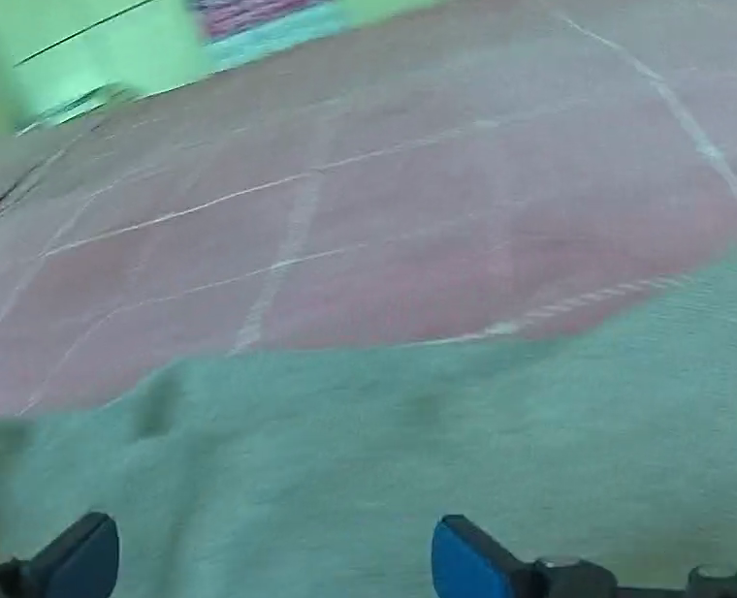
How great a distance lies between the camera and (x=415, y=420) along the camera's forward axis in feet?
0.941

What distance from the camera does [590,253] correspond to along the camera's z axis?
0.396 m

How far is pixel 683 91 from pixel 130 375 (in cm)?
48.8

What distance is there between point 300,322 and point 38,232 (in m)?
0.540

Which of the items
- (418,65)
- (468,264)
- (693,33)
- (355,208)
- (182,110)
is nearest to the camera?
(468,264)

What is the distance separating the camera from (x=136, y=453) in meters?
0.300

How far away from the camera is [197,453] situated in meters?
0.289

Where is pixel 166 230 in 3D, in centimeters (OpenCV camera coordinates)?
(-18.6, -6.6, 65.6)

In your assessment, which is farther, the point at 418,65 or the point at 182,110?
the point at 182,110

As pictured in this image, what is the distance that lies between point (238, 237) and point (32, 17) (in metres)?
1.750

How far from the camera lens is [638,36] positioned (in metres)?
0.729

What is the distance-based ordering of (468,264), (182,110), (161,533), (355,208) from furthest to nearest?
(182,110), (355,208), (468,264), (161,533)

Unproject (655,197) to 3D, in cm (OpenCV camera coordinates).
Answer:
(17.9, -6.5, 42.7)

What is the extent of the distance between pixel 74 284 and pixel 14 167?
782 mm

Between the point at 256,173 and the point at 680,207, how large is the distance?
42.3 cm

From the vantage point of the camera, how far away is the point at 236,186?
0.686m

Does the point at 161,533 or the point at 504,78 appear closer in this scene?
the point at 161,533

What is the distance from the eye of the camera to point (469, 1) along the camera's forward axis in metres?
1.188

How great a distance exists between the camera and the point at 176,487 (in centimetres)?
27.3

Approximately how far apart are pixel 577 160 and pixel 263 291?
24.2cm

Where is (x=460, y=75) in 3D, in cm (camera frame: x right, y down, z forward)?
(10.5, -24.8, 77.8)

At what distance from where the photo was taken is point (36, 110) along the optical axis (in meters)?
2.002
